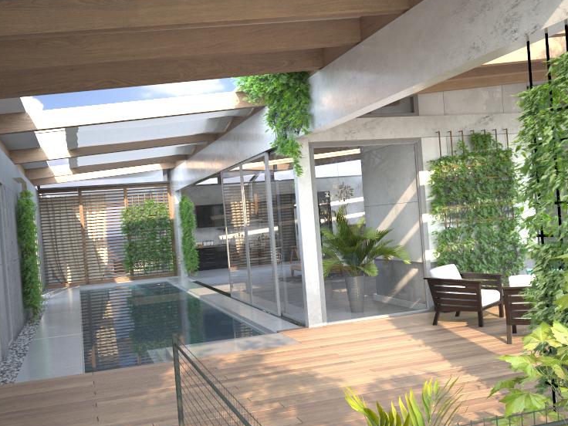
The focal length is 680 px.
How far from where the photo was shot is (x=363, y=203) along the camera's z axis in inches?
398

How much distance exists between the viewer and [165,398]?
638cm

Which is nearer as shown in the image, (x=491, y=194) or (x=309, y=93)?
(x=309, y=93)

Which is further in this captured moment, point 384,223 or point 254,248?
point 254,248

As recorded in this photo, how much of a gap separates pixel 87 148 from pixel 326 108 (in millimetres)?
7417

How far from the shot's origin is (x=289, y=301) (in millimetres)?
10909

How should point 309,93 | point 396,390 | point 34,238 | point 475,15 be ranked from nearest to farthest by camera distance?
point 475,15, point 396,390, point 309,93, point 34,238

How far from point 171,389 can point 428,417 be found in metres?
4.80

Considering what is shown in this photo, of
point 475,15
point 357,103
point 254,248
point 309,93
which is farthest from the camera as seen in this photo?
point 254,248

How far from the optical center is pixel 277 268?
451 inches

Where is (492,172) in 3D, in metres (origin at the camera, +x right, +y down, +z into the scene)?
(3.28, -0.64, 10.68)

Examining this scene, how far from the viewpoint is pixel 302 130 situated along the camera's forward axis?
29.3ft

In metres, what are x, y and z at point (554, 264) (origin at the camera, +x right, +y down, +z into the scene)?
(1.88, 0.36, 4.70)

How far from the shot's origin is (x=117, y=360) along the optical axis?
8.98 meters

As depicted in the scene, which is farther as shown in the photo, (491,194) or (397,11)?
(491,194)

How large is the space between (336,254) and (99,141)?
19.1 feet

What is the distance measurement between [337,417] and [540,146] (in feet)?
8.37

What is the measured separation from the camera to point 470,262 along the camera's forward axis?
34.1 ft

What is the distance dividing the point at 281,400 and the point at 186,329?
5423 millimetres

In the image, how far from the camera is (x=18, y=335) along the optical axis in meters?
11.3

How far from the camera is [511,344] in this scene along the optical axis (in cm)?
748

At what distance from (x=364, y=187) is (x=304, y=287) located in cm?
174

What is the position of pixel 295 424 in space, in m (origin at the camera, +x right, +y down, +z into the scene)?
(0.09, 1.63, 5.25)
